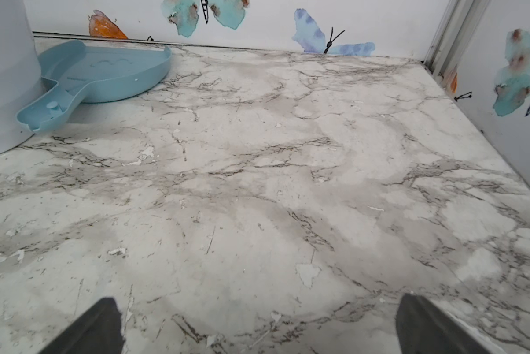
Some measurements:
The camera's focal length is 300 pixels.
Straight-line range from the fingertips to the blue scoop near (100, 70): 0.344 m.
